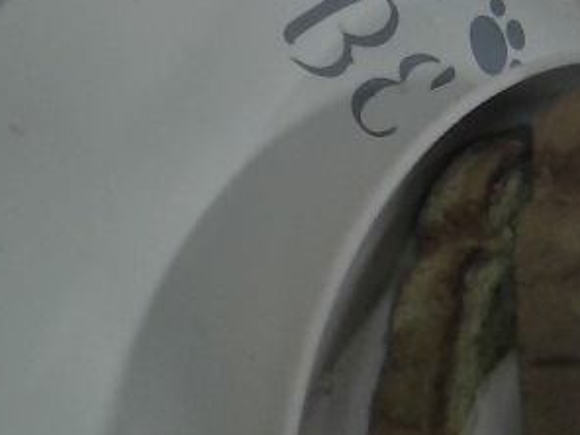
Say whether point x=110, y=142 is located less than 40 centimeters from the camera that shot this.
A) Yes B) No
A
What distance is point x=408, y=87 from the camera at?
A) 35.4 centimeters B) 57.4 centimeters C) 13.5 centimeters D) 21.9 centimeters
D
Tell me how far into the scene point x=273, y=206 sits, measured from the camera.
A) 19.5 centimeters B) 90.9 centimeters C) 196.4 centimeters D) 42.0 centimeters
A
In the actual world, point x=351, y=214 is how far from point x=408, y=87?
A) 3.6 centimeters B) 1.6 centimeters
A
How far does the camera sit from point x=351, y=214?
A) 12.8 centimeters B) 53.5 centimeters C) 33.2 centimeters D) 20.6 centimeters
D
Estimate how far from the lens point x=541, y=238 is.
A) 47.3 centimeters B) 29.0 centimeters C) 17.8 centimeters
C
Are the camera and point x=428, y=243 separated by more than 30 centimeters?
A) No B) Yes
A
